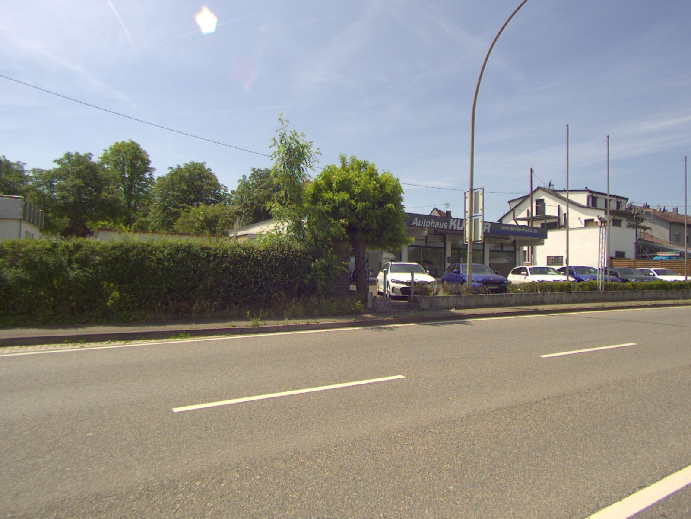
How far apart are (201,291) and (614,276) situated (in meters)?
21.1

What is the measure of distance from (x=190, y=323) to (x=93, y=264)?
2549mm

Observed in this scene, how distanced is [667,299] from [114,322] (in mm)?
20985

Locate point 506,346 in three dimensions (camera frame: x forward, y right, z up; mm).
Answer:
(7841, 2910, -1518)

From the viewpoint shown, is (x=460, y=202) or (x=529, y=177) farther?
(x=529, y=177)

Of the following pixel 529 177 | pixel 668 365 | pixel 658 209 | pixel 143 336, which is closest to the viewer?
pixel 668 365

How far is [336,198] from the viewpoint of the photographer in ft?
38.8

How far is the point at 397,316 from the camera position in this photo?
11.0m

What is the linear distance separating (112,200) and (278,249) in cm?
3365

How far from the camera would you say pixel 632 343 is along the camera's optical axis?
847 centimetres

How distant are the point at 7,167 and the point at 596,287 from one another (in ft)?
183

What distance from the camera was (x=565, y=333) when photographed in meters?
9.34

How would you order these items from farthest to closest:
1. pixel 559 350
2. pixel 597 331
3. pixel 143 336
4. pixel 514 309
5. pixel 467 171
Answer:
1. pixel 467 171
2. pixel 514 309
3. pixel 597 331
4. pixel 143 336
5. pixel 559 350

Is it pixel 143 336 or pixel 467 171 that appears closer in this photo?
pixel 143 336

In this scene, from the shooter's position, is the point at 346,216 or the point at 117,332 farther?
the point at 346,216

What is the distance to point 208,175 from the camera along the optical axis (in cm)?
4449

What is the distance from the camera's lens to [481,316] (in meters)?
12.1

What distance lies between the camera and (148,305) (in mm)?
9704

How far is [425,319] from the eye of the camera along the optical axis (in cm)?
1108

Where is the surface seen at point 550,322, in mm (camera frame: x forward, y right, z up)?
(11032, 5209, -1546)

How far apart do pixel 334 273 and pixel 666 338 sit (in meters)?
8.04

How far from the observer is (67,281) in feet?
29.1

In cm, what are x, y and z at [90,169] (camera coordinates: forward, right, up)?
(3814, -2341, 796)
